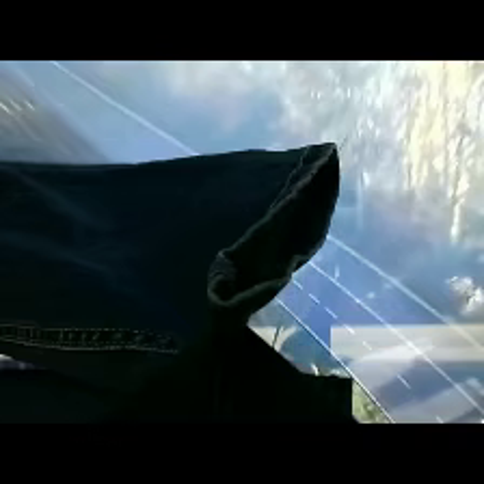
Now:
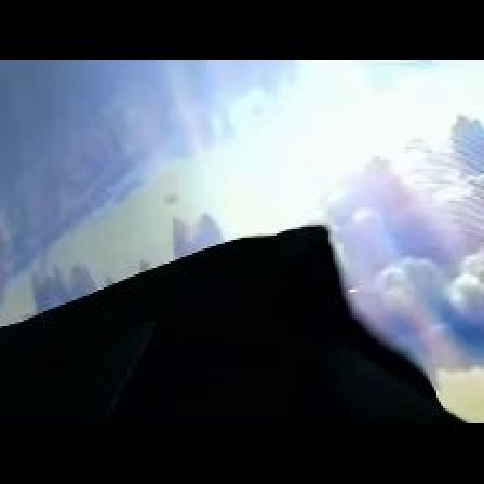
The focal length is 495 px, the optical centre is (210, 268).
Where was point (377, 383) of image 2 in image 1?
on the gripper
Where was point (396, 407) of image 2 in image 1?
on the gripper
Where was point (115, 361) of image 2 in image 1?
on the gripper
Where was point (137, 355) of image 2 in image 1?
on the gripper
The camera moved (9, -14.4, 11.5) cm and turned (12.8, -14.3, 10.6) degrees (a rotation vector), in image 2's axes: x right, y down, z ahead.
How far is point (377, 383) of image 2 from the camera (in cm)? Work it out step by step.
In image 1: it moves with the camera, so can't triangulate
Depth ≈ 11.8 cm
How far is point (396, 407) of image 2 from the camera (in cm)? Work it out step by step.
In image 1: it moves with the camera, so can't triangulate
Depth ≈ 10.7 cm
